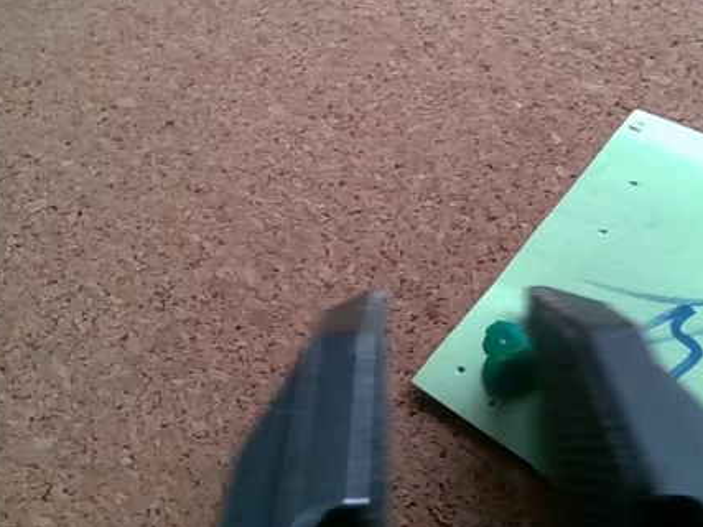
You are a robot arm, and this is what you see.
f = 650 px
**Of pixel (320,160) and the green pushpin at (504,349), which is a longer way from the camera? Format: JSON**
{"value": "pixel (320,160)"}

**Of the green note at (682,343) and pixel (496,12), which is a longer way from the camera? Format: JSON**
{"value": "pixel (496,12)"}

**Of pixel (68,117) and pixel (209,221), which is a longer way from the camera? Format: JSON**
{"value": "pixel (68,117)"}

